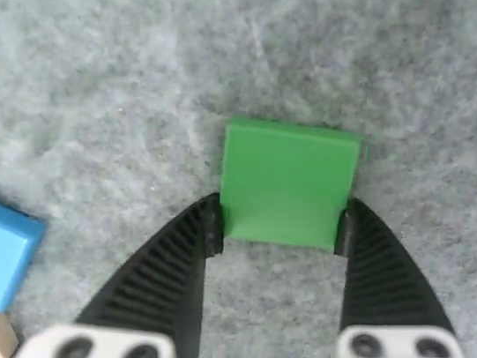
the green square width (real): 3.7 centimeters
